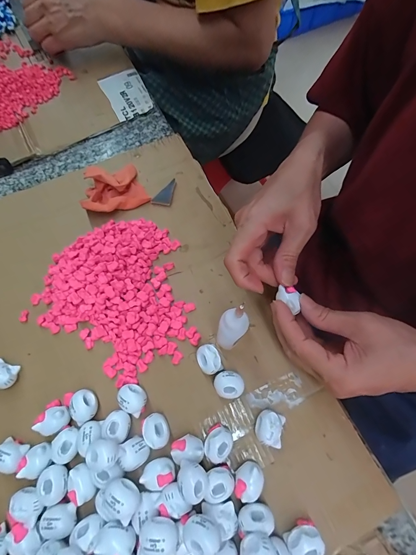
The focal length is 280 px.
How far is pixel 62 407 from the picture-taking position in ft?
0.820

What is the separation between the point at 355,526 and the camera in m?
0.216

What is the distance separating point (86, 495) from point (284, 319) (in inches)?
8.08

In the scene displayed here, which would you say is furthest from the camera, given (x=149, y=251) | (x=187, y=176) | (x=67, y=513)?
(x=187, y=176)

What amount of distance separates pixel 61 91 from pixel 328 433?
1.856 ft

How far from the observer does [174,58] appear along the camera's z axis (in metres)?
0.470

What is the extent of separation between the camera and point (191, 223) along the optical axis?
0.329 m

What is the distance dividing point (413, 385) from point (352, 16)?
6.970ft

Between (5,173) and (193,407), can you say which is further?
(5,173)

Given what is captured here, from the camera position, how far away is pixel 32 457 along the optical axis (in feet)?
0.740

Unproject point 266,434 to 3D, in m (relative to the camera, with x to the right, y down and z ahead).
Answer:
(0.047, 0.128, 0.231)

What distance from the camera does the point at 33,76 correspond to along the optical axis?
0.430 metres

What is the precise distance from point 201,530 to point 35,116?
533 millimetres

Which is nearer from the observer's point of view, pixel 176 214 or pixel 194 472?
pixel 194 472

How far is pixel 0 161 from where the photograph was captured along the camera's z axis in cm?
37.5

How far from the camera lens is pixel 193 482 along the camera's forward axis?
20.4cm

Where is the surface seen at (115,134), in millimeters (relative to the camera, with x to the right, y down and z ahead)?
(-132, -205, 406)

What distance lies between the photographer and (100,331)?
0.276 metres

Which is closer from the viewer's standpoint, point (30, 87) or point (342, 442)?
point (342, 442)

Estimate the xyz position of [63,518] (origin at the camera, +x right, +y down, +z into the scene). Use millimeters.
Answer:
(-107, 178, 211)

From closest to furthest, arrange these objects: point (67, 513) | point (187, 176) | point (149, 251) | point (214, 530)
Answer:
1. point (214, 530)
2. point (67, 513)
3. point (149, 251)
4. point (187, 176)

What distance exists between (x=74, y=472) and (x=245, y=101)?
0.626 meters

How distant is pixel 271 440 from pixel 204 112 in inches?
21.59
